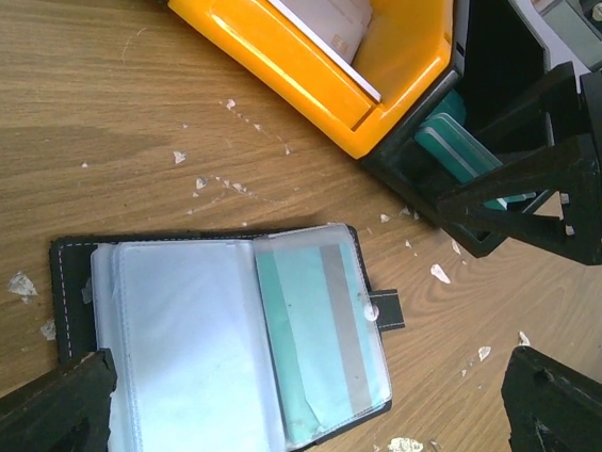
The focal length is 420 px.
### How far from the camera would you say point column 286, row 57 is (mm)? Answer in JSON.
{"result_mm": 200}

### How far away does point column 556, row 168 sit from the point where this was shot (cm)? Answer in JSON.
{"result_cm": 17.4}

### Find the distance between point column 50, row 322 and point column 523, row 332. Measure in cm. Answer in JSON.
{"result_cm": 34.9}

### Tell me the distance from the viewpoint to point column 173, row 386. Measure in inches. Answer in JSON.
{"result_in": 6.0}

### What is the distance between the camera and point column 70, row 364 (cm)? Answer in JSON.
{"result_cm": 8.4}

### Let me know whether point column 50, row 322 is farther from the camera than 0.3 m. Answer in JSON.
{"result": false}

